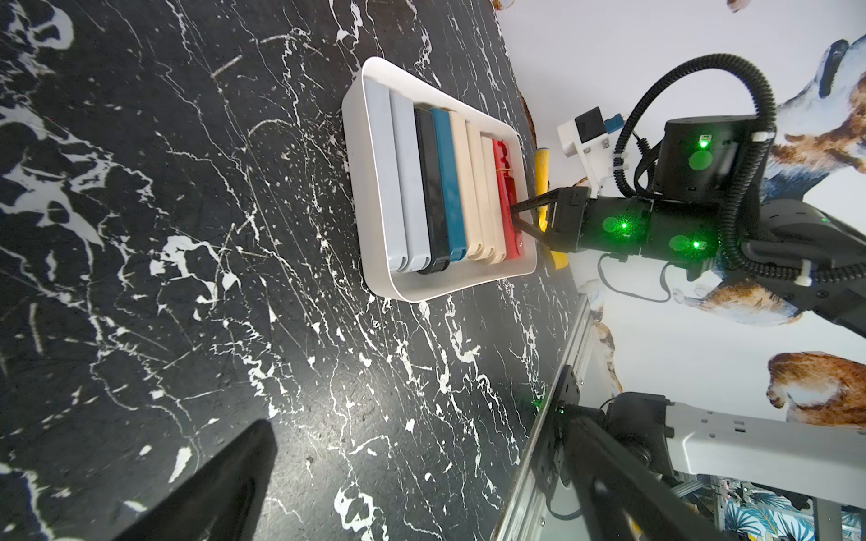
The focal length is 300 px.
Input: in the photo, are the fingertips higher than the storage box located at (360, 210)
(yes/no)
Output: No
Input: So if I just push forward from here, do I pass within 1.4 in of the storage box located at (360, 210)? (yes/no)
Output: No
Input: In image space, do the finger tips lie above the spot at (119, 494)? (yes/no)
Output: Yes
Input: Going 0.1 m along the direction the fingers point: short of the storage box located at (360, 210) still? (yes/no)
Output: Yes
